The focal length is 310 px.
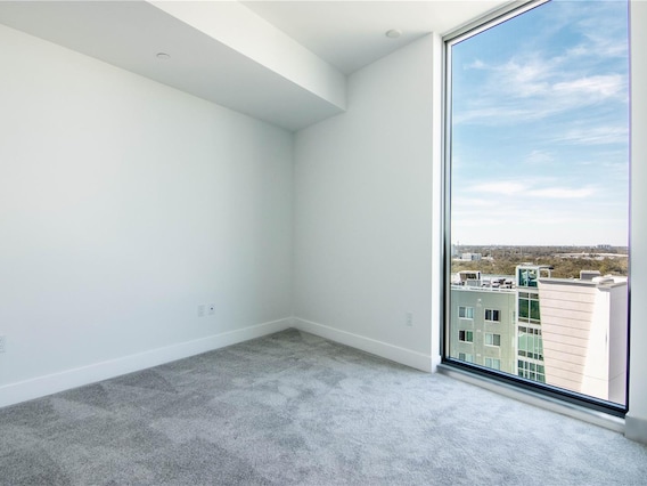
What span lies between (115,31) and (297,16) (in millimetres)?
1314

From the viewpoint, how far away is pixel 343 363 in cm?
278

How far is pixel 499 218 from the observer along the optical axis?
2.43 meters

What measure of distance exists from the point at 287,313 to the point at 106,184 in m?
2.34

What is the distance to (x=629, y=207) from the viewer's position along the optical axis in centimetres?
177

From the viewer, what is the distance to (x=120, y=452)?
165 cm

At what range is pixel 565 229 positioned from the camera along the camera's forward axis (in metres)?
2.07

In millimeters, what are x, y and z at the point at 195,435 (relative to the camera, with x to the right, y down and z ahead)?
(-727, 1094, 1779)

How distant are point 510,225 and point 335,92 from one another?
83.6 inches

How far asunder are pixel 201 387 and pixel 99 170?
1.89m

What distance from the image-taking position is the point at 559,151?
210 cm

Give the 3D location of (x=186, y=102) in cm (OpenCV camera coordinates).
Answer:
(-132, -136, 302)

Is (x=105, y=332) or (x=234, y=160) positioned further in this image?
(x=234, y=160)

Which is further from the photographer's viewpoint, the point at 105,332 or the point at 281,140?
the point at 281,140

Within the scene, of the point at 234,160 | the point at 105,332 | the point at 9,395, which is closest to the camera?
the point at 9,395

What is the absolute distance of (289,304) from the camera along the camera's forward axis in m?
3.97

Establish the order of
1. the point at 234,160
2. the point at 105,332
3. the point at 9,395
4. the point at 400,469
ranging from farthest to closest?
the point at 234,160 → the point at 105,332 → the point at 9,395 → the point at 400,469

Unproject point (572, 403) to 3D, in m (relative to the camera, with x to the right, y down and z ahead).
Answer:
(1.65, 1.06, 1.96)

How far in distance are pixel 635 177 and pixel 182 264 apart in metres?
3.44

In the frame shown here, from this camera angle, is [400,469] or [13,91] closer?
[400,469]

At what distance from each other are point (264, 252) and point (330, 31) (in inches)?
92.2

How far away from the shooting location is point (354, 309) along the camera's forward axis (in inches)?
128

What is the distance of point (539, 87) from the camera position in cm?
220
